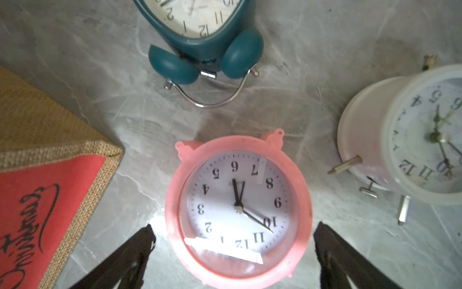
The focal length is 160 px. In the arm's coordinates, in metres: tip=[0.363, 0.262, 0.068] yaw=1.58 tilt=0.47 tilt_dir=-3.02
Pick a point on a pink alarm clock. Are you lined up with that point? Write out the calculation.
Pink alarm clock: pixel (238, 207)
Where the gripper would land: (232, 218)
Gap right in the image ≈ 0.004 m
Gap up in the image ≈ 0.007 m
Image right, in the arm's axes = (cos(yaw), sin(yaw)) = (cos(1.58), sin(1.58)) = (-0.009, 1.000)
Image up, in the arm's axes = (-sin(yaw), cos(yaw)) = (-1.000, -0.009)
Move = gap right × image right + gap up × image up = 0.004 × (-0.009, 1.000) + 0.007 × (-1.000, -0.009) = (-0.007, 0.004) m
Goal = tip + move = (0.363, 0.262) + (-0.007, 0.004) = (0.356, 0.266) m
Length of the move = √((-0.007)² + 0.004²) = 0.008 m
Lined up (within 0.02 m)? 0.008 < 0.02, so yes
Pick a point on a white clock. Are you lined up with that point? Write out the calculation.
White clock: pixel (400, 134)
Where the gripper would land: (232, 218)
Gap right in the image ≈ 0.114 m
Gap up in the image ≈ 0.057 m
Image right, in the arm's axes = (cos(yaw), sin(yaw)) = (cos(1.58), sin(1.58)) = (-0.009, 1.000)
Image up, in the arm's axes = (-sin(yaw), cos(yaw)) = (-1.000, -0.009)
Move = gap right × image right + gap up × image up = 0.114 × (-0.009, 1.000) + 0.057 × (-1.000, -0.009) = (-0.058, 0.113) m
Goal = tip + move = (0.363, 0.262) + (-0.058, 0.113) = (0.305, 0.375) m
Length of the move = √((-0.058)² + 0.113²) = 0.127 m
Lined up (within 0.02 m)? 0.127 ≥ 0.02, so no
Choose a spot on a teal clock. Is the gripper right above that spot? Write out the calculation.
Teal clock: pixel (207, 37)
Where the gripper would land: (232, 218)
Gap right in the image ≈ -0.015 m
Gap up in the image ≈ 0.110 m
Image right, in the arm's axes = (cos(yaw), sin(yaw)) = (cos(1.58), sin(1.58)) = (-0.009, 1.000)
Image up, in the arm's axes = (-sin(yaw), cos(yaw)) = (-1.000, -0.009)
Move = gap right × image right + gap up × image up = -0.015 × (-0.009, 1.000) + 0.110 × (-1.000, -0.009) = (-0.110, -0.016) m
Goal = tip + move = (0.363, 0.262) + (-0.110, -0.016) = (0.253, 0.246) m
Length of the move = √((-0.110)² + (-0.016)²) = 0.111 m
Lined up (within 0.02 m)? 0.111 ≥ 0.02, so no
